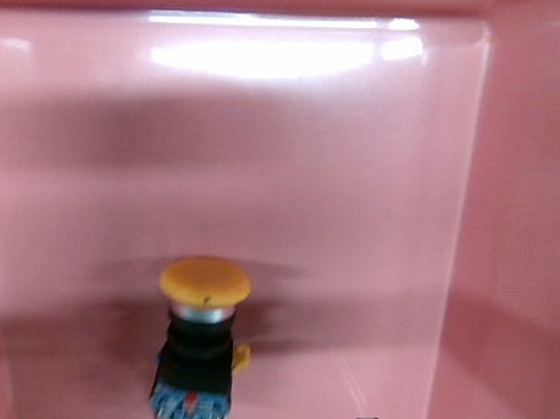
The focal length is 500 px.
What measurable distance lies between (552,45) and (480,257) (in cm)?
8.2

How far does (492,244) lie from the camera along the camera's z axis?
204 millimetres

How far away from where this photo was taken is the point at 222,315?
0.204 meters

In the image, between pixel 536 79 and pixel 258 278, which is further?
pixel 258 278

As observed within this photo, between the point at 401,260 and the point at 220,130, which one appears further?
the point at 401,260

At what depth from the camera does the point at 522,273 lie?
7.32 inches

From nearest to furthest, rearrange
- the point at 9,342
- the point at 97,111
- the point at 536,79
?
the point at 536,79
the point at 97,111
the point at 9,342

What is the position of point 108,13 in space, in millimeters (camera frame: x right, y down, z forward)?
(-67, -76, 195)

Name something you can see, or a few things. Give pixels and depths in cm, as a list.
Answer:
- button [200, 345]: 20.4 cm

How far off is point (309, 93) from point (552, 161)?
0.092m

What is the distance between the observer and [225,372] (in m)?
0.210

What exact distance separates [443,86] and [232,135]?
8.9 centimetres

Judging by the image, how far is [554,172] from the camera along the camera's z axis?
173 mm

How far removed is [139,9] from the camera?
19.3 cm

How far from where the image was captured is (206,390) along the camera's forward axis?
0.206 m

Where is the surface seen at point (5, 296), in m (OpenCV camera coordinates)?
(-0.128, 0.040, 0.221)

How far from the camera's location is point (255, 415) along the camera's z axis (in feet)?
0.813
